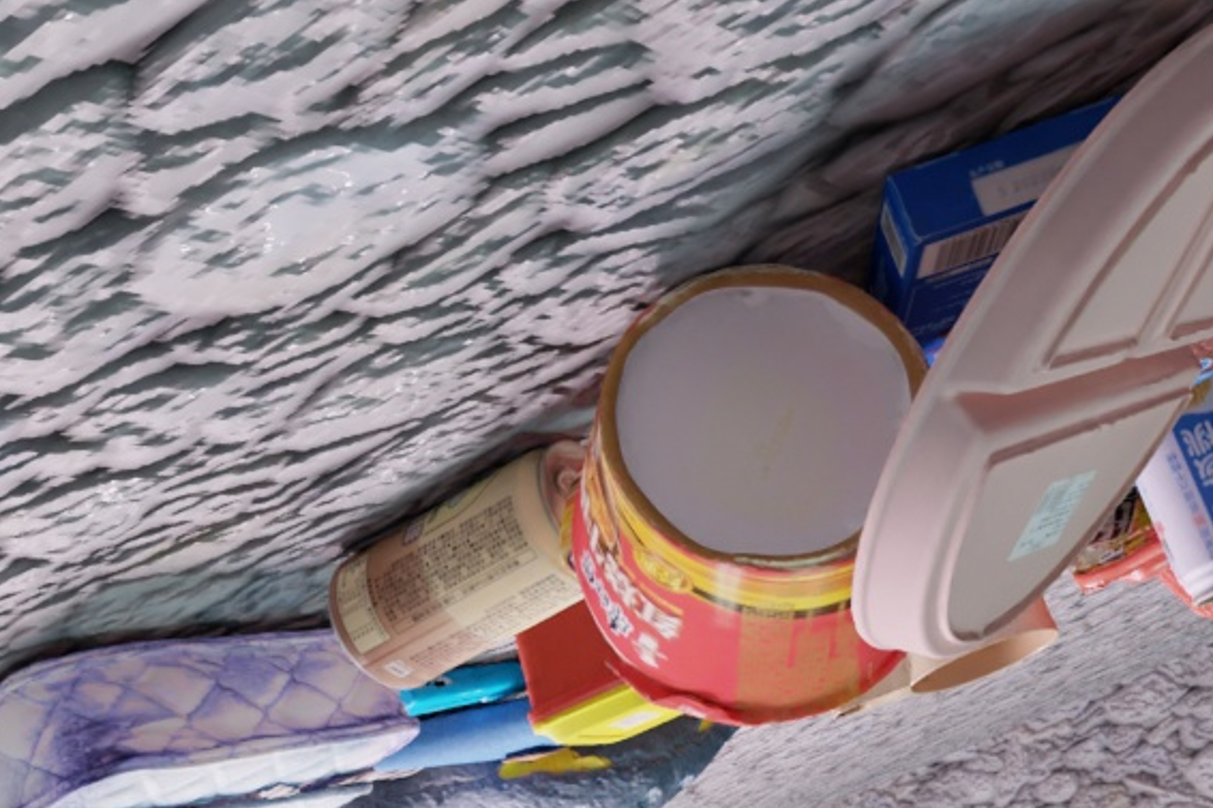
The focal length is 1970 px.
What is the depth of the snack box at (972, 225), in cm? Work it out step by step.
Opposite edges: (1115, 100), (930, 351)
Actual size ≈ 10.7 cm
Apparent size = √((1115 - 930)² + (351 - 100)²) = 312 px
Distance = focal length · actual size / apparent size = 1970 · 10.7 / 312 = 67.6 cm
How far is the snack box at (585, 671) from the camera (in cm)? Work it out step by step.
Opposite edges: (526, 630), (623, 740)
Actual size ≈ 7.0 cm
Apparent size = √((623 - 526)² + (740 - 630)²) = 147 px
Distance = focal length · actual size / apparent size = 1970 · 7.0 / 147 = 93.8 cm
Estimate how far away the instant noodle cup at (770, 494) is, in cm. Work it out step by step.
Opposite edges: (747, 266), (747, 725)
Actual size ≈ 15.4 cm
Apparent size = 725 - 266 = 459 px
Distance = focal length · actual size / apparent size = 1970 · 15.4 / 459 = 66.1 cm
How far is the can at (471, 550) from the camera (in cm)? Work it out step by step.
Opposite edges: (330, 623), (579, 474)
Actual size ≈ 11.2 cm
Apparent size = √((579 - 330)² + (623 - 474)²) = 290 px
Distance = focal length · actual size / apparent size = 1970 · 11.2 / 290 = 76.1 cm
